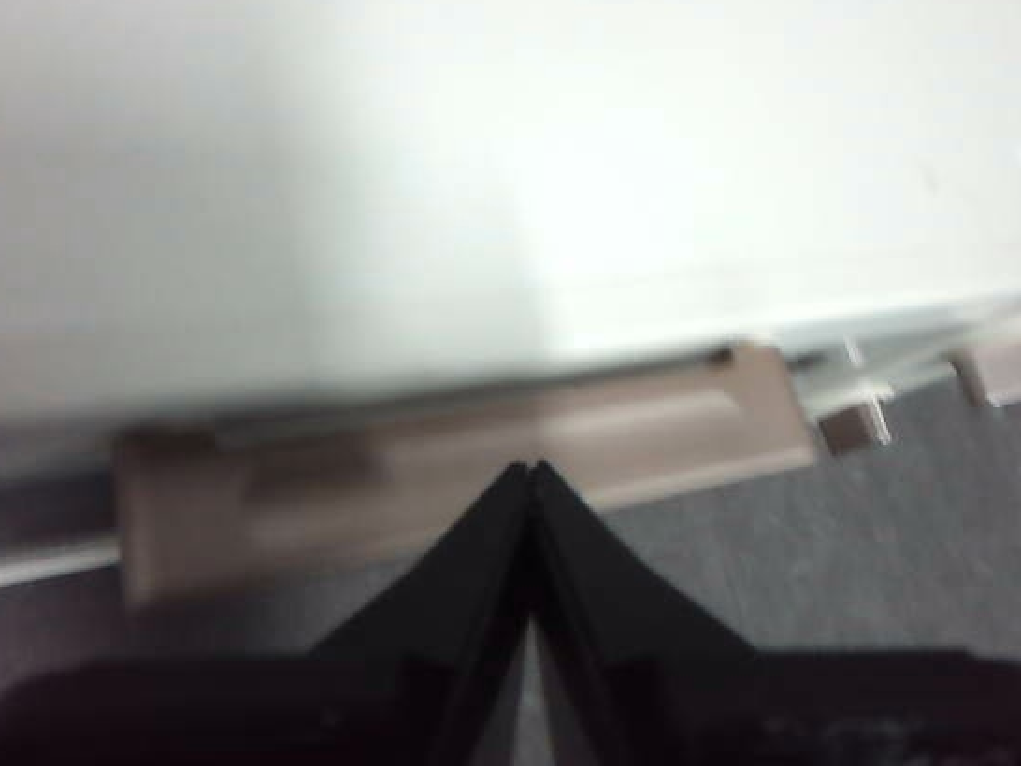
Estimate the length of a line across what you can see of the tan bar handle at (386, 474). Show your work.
Actual size ≈ 13.5 cm
Opposite edges: (118, 519), (800, 405)
Apparent size = √((800 − 118)² + (519 − 405)²) = 691 px
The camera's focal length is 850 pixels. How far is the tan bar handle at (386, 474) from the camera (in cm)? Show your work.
Distance = focal length × actual size ÷ apparent size = 850 × 13.5 ÷ 691 = 16.6 cm
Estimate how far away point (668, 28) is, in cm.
20.0
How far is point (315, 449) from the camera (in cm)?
15.2
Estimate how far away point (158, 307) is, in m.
0.141
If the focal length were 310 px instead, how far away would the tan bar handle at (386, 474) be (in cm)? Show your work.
Distance = focal length × actual size ÷ apparent size = 310 × 13.5 ÷ 691 = 6.1 cm
